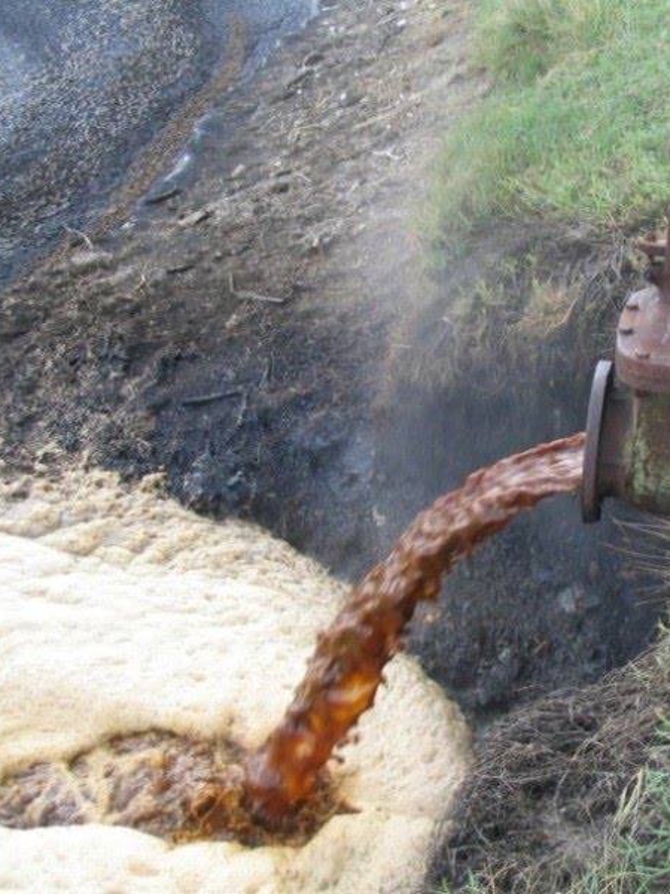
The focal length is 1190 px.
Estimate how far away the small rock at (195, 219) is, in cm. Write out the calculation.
Edges: (177, 226), (213, 210)
Real size: about 19.8 cm
Size in pixels = sqrt((213 - 177)^2 + (226 - 210)^2) = 39 px
Depth = focal length * real size / size in pixels = 1190 * 19.8 / 39 = 604.2 cm
